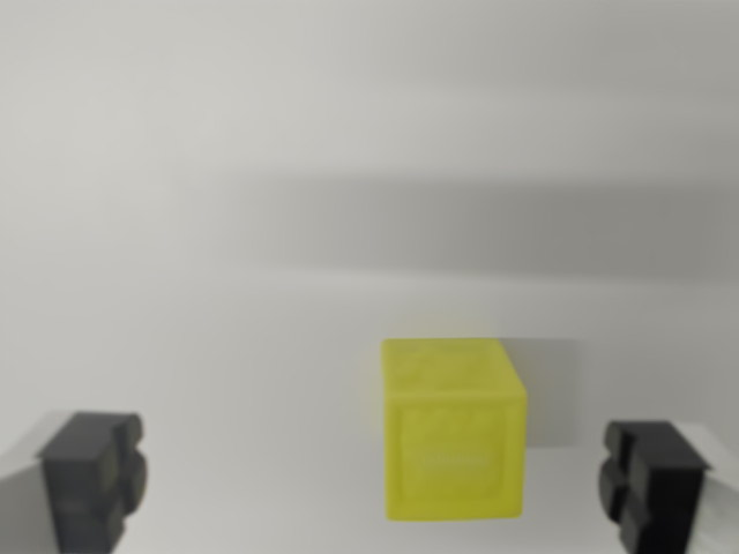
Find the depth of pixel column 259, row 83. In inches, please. 9.3 inches
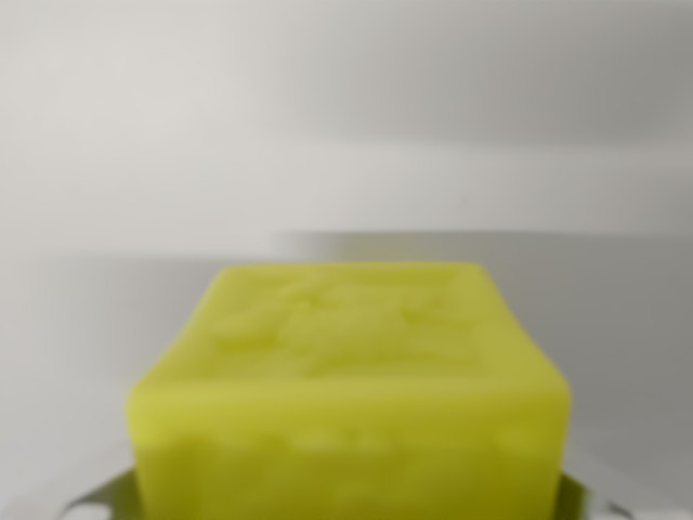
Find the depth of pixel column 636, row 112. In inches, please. 5.2 inches
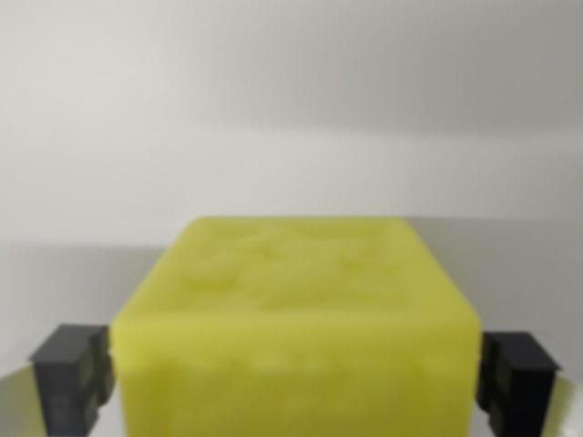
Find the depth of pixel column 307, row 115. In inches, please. 4.3 inches
